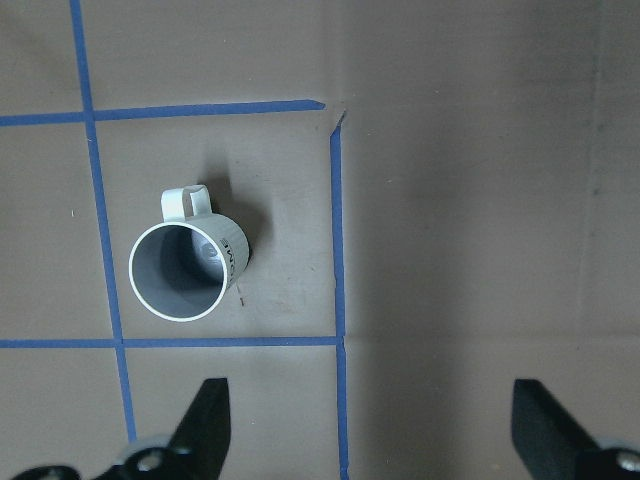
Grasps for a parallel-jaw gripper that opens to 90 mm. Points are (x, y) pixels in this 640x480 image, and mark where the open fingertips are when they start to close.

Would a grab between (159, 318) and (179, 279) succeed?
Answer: Yes

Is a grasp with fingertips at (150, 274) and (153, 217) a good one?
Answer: No

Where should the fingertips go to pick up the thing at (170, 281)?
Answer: [[207, 260], [257, 286]]

